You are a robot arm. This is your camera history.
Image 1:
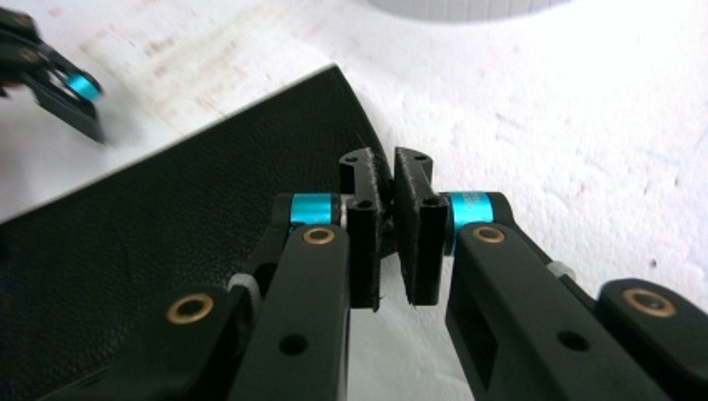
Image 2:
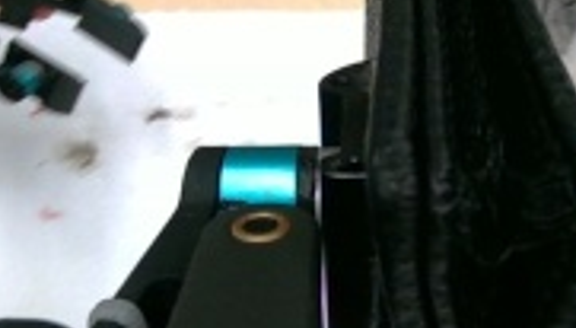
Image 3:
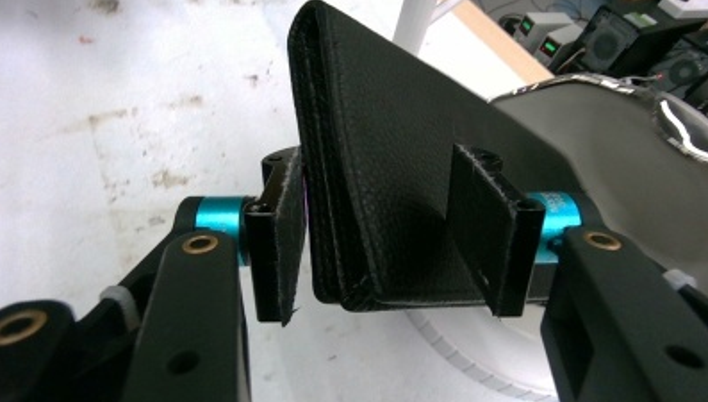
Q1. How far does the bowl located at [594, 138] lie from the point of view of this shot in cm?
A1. 21.2 centimeters.

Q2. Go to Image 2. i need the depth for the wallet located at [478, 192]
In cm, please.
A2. 7.1 centimeters.

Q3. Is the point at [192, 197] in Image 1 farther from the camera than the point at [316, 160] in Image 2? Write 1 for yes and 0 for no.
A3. 1

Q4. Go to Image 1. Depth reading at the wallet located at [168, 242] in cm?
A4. 13.3 centimeters.

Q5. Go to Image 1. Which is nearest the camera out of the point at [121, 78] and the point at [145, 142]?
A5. The point at [145, 142].

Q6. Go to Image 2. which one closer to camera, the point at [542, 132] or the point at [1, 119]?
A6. The point at [542, 132].

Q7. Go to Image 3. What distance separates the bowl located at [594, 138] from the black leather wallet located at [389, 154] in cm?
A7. 15.3 centimeters.

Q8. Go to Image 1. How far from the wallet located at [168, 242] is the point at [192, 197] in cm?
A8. 2.0 centimeters.

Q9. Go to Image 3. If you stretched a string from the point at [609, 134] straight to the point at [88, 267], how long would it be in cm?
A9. 28.4 centimeters.

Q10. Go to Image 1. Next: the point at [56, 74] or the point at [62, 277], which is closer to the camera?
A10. The point at [62, 277].

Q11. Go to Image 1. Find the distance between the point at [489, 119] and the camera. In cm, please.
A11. 15.5 centimeters.

